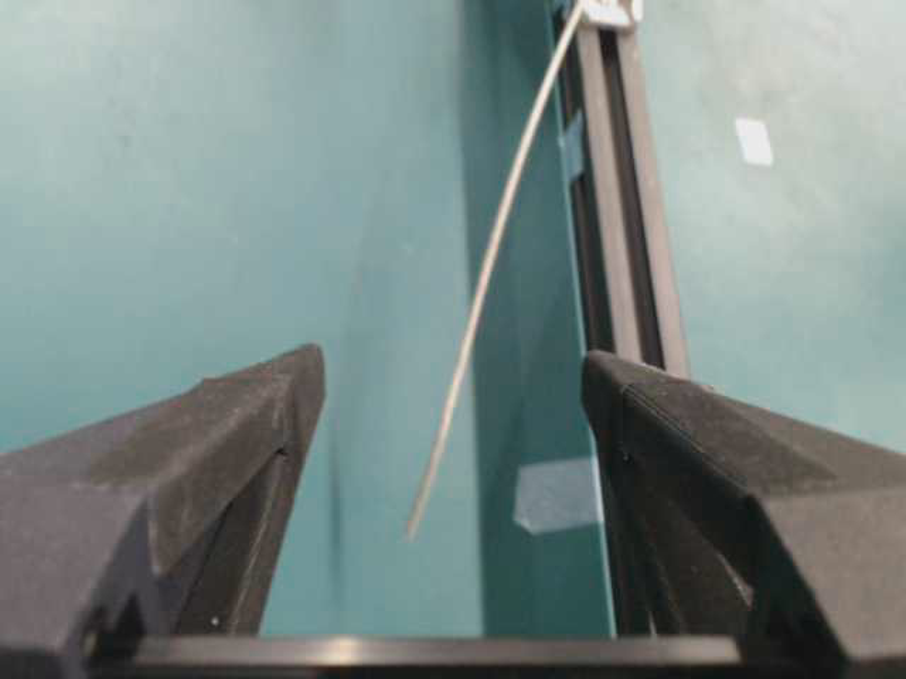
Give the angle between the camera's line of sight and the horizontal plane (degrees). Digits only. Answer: 61
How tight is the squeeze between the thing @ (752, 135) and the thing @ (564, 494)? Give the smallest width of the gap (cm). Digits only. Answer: 13
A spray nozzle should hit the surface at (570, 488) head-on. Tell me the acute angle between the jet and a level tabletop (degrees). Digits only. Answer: 87
